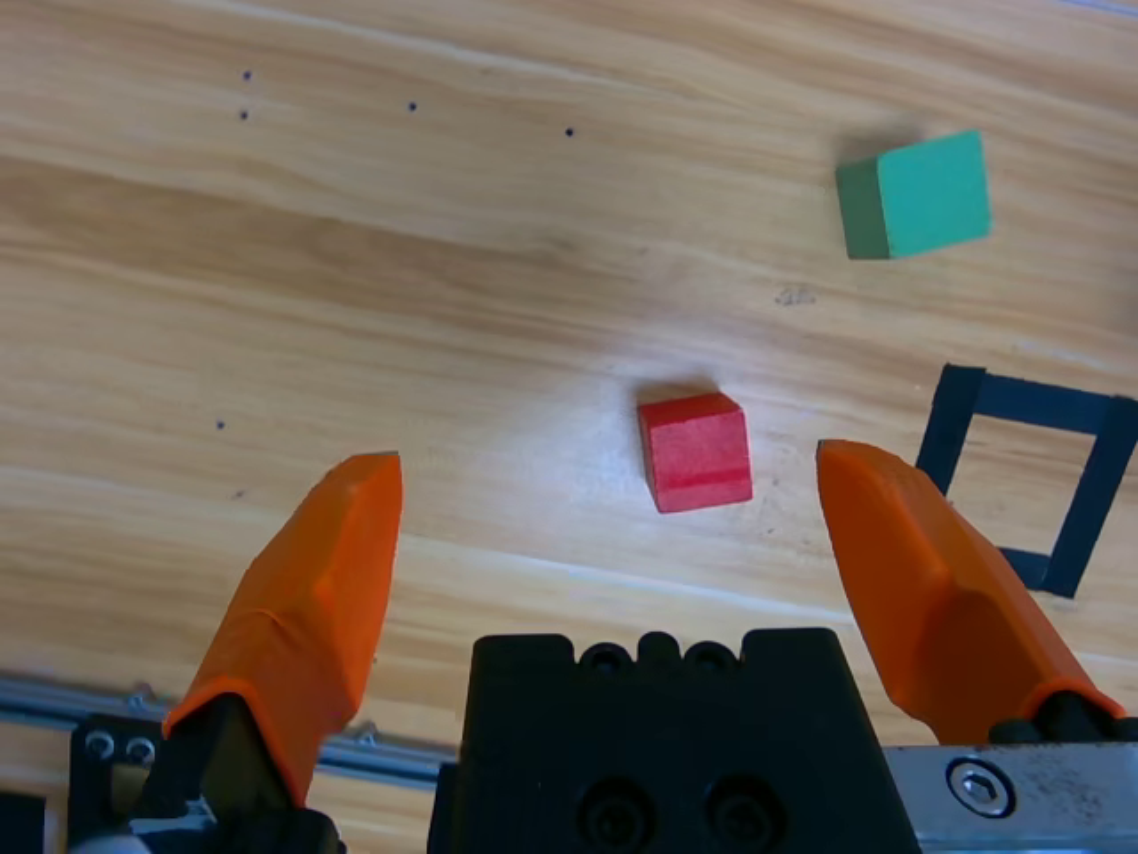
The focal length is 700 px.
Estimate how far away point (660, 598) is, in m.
0.348
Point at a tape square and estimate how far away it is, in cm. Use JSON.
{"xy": [1032, 477], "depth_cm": 33.5}
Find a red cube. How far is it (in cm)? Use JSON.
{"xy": [694, 451], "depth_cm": 28.7}
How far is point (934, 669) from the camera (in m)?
0.102
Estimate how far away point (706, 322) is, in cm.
31.6
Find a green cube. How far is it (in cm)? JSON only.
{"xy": [916, 194], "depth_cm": 26.5}
